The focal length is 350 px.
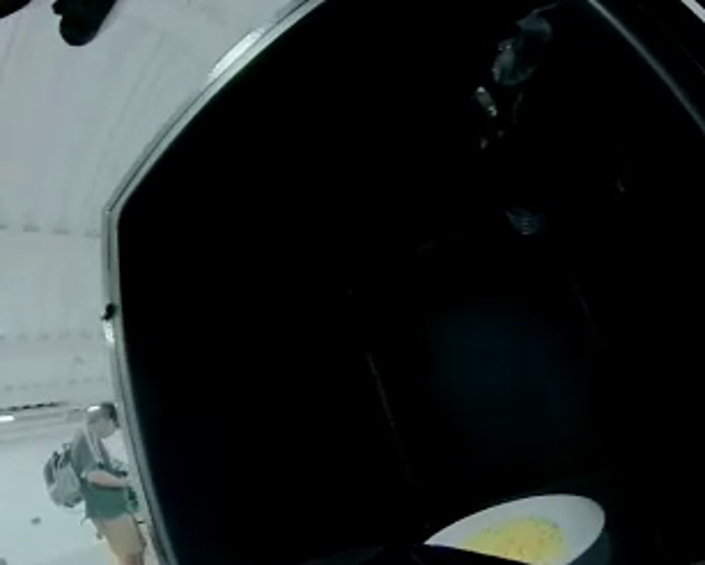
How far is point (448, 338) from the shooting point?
0.409 metres

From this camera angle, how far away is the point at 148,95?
1852mm

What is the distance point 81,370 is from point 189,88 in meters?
3.621

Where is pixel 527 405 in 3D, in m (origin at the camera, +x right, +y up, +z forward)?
(0.193, -0.130, 0.337)

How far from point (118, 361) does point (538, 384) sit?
1.279 feet

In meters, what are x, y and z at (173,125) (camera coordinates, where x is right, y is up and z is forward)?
(-0.124, 0.112, 0.236)

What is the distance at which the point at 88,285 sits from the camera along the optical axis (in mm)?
2873

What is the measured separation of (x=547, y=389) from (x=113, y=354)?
402mm

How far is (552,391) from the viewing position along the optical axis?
1.066 feet

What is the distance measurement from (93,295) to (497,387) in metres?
3.692

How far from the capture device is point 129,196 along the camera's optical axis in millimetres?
257

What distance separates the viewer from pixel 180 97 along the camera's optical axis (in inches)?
76.54

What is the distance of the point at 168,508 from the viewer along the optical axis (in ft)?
0.586

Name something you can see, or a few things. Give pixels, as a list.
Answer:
- plate [531,531]

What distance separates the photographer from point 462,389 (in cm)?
38.3
